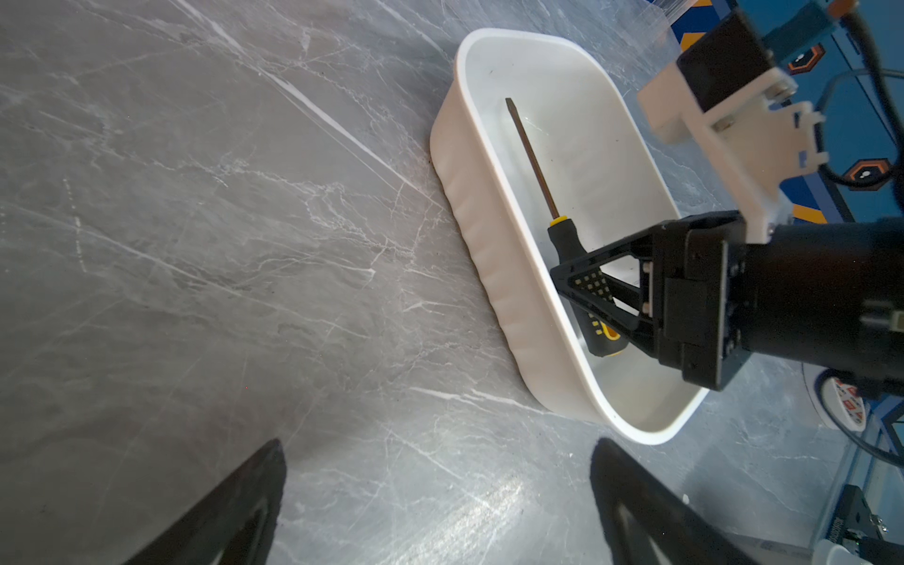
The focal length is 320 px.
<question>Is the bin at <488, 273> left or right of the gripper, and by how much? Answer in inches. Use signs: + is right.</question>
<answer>1.2</answer>
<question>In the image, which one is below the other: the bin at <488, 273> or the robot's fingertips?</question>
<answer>the robot's fingertips</answer>
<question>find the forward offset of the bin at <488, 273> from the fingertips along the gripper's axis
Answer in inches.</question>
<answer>4.8</answer>
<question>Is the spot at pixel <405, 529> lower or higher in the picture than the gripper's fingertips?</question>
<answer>lower</answer>
